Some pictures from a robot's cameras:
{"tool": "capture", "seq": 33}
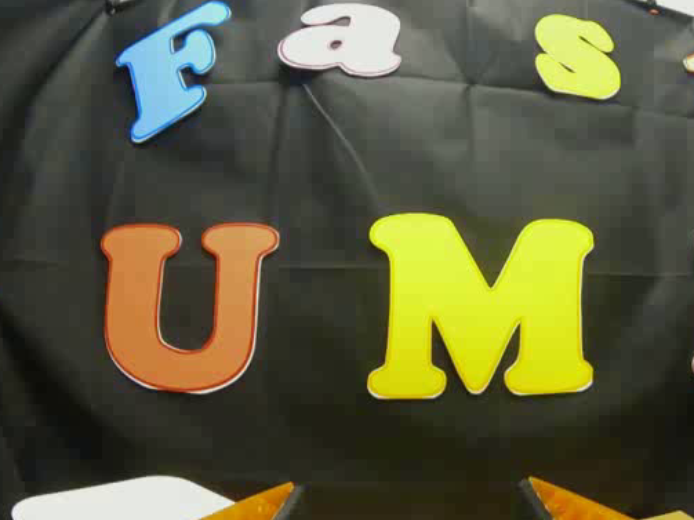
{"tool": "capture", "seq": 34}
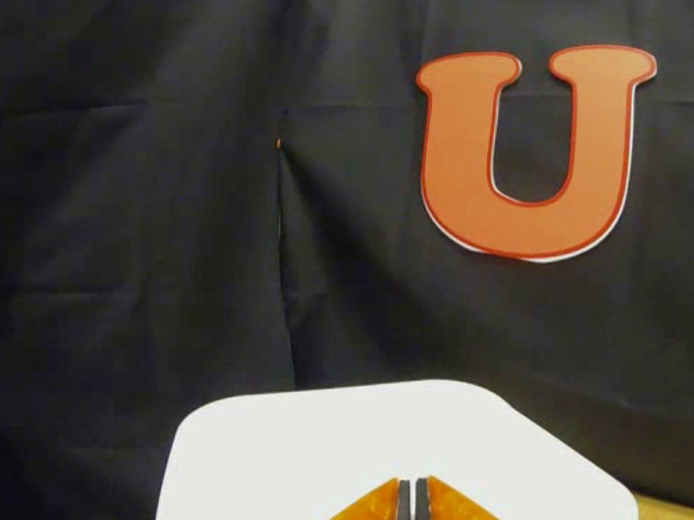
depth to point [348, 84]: 69.6 cm
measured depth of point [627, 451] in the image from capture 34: 40.8 cm
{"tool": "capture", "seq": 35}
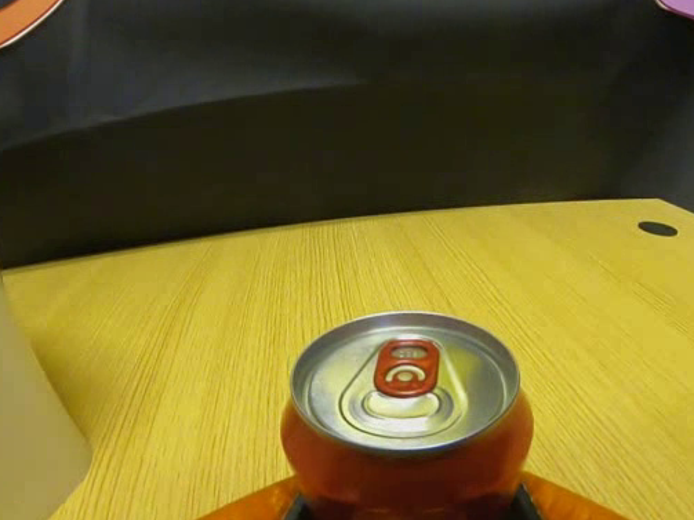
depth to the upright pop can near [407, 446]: 8.1 cm
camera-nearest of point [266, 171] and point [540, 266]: point [540, 266]
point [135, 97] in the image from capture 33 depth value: 72.1 cm
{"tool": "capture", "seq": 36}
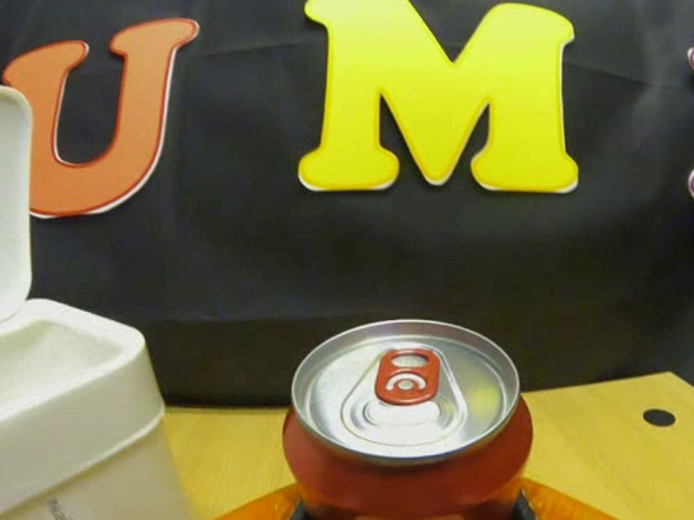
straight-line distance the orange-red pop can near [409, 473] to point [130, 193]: 51.9 cm
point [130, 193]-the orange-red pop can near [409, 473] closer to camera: the orange-red pop can near [409, 473]
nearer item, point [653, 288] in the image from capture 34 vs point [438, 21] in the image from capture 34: point [653, 288] in the image from capture 34
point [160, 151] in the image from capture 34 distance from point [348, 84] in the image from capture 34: 34.1 cm
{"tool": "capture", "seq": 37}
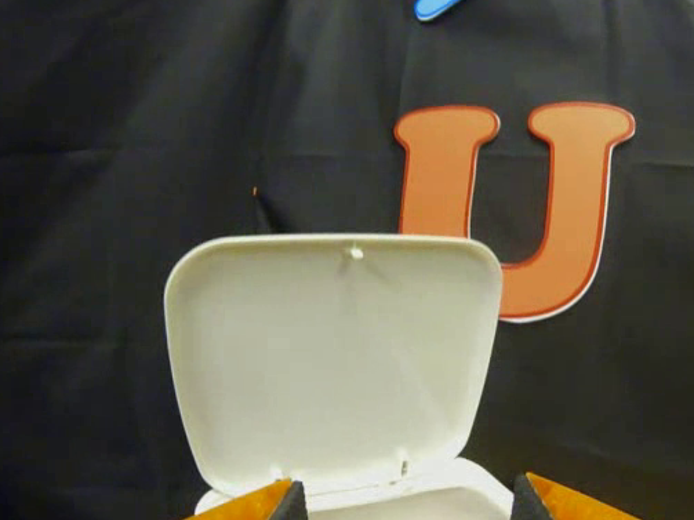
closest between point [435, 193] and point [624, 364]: point [624, 364]
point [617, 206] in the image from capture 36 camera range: 48.6 cm
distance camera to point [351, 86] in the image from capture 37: 62.0 cm
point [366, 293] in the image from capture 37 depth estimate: 22.5 cm
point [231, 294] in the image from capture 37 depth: 19.9 cm
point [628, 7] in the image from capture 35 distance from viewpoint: 38.7 cm
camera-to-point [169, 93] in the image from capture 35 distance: 40.9 cm
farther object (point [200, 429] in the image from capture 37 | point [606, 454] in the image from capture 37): point [606, 454] in the image from capture 37
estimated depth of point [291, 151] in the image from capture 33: 67.9 cm
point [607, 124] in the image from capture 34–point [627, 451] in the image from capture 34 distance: 44.3 cm
